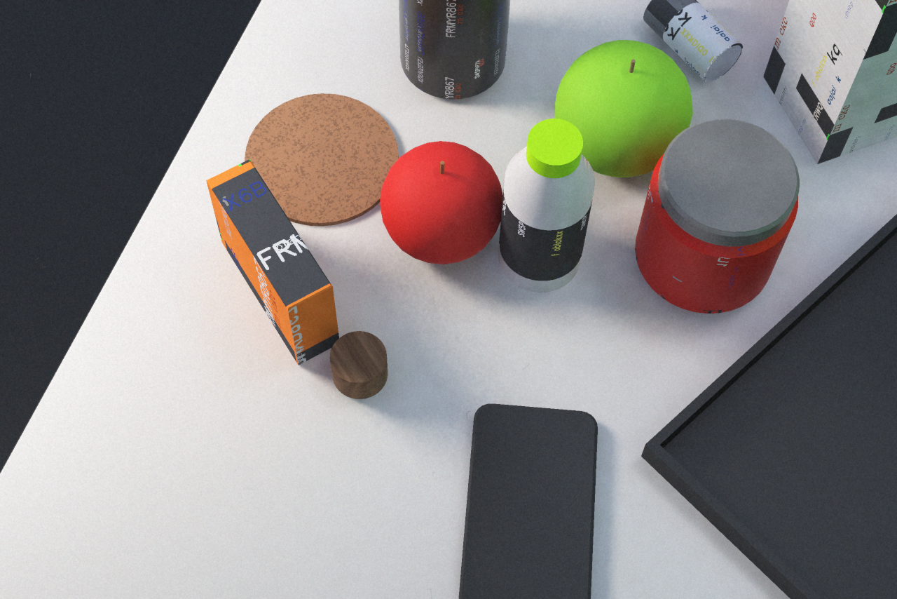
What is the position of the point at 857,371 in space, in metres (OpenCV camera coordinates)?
(0.241, 0.042, 0.853)

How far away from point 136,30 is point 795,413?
1.349 meters

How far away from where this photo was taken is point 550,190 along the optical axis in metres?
0.789

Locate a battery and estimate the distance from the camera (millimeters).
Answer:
[694, 36], 931 millimeters

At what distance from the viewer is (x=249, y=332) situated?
0.863 metres

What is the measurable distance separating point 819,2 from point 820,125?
0.276 ft

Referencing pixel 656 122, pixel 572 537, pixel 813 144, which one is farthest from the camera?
pixel 813 144

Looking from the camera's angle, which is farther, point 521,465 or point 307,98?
point 307,98

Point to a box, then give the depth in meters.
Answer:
[275, 261], 0.802 meters

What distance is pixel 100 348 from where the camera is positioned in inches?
33.74

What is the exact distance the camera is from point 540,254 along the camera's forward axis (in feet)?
2.742

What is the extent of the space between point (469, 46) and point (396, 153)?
0.271 feet

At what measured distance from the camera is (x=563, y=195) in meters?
0.792

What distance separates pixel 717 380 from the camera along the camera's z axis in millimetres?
832

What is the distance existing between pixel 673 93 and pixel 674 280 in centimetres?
11.2

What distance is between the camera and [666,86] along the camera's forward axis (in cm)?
86.0

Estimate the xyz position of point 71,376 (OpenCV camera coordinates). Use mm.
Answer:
(-221, 45, 849)

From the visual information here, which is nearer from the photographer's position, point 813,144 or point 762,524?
point 762,524

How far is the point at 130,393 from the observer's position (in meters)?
0.844
